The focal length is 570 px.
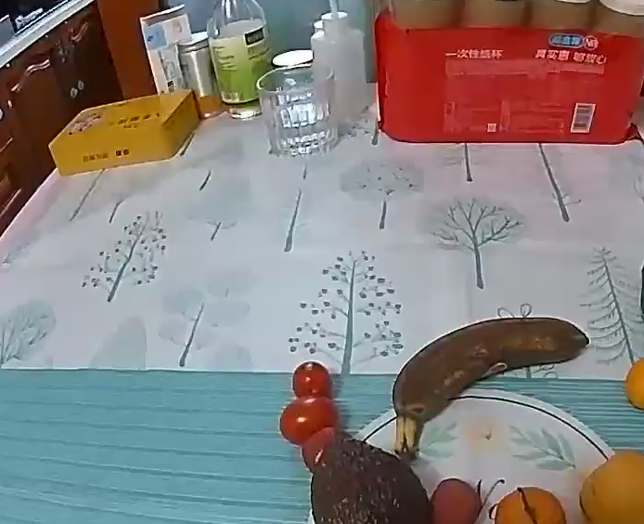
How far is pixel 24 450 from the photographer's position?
15.18 inches

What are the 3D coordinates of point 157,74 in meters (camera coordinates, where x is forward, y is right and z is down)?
(0.760, -0.237, -0.271)

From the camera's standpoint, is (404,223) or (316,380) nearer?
(316,380)

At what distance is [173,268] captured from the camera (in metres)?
0.511

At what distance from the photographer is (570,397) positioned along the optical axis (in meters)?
0.346

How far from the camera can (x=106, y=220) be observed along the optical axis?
1.961 feet

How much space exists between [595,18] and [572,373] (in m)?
0.367

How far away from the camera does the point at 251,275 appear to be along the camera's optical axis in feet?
1.593

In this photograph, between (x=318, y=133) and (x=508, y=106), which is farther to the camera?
(x=318, y=133)

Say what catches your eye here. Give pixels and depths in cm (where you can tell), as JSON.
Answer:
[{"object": "small pink fruit", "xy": [457, 507], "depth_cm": 27.7}, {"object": "dark avocado", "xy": [367, 504], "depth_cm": 25.9}, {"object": "yellow tin", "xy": [122, 131], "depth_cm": 66.8}, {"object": "glass", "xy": [298, 111]}, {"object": "brown banana", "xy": [477, 360], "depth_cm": 35.0}]

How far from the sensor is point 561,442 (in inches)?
12.67

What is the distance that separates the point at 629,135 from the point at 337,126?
340 millimetres

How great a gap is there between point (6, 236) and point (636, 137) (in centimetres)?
75.9

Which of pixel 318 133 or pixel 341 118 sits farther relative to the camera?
pixel 341 118

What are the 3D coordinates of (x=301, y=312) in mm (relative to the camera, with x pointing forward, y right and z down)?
(443, -16, 39)

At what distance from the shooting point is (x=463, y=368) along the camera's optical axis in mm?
348

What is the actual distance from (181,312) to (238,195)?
0.165 m

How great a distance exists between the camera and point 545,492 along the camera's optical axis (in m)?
0.270
